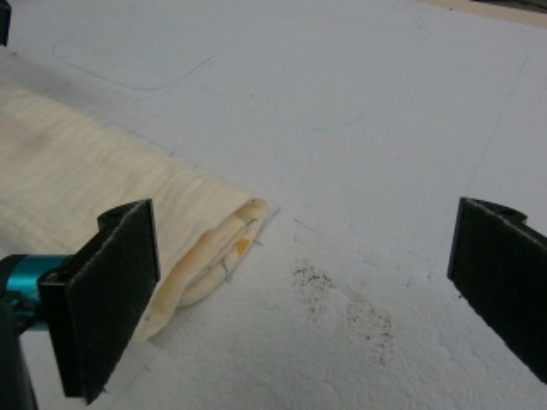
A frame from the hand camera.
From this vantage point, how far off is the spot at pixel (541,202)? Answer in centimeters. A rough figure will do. about 19 centimeters
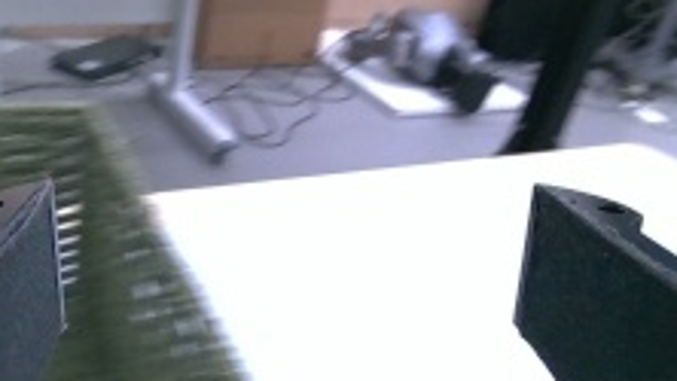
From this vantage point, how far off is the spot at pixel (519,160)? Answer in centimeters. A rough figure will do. about 68 centimeters
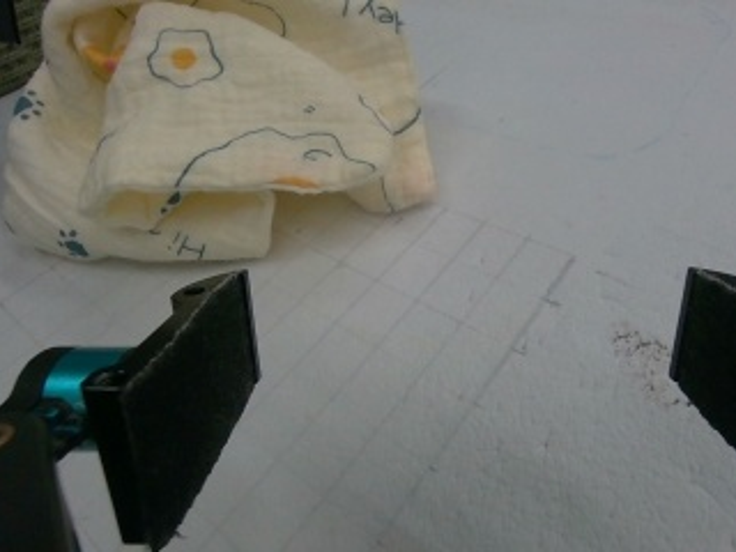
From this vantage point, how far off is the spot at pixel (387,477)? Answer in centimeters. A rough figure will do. about 14 centimeters
